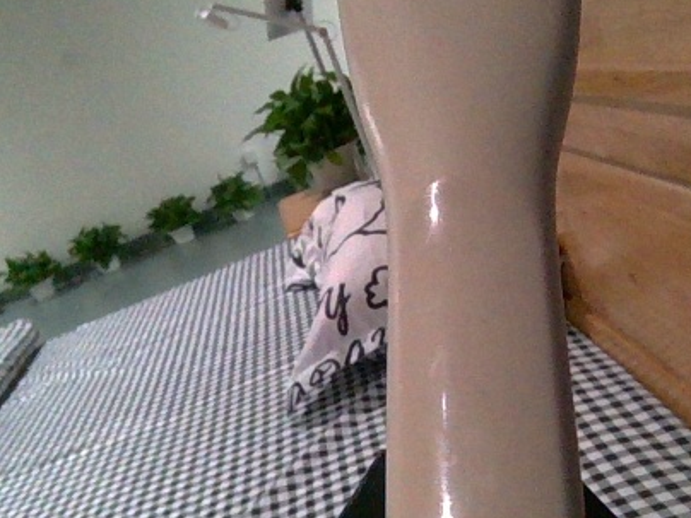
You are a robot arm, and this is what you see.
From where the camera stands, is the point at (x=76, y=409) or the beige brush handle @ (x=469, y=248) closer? the beige brush handle @ (x=469, y=248)
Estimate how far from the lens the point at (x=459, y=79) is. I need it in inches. It's roughly 3.8 inches from the lens.
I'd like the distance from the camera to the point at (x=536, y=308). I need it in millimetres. That's 81 millimetres.
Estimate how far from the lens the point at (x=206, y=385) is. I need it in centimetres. It's roughly 109.9 centimetres from the lens.
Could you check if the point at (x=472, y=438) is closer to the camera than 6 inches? yes
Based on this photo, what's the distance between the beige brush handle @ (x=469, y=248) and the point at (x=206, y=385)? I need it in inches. That's roughly 41.8 inches.
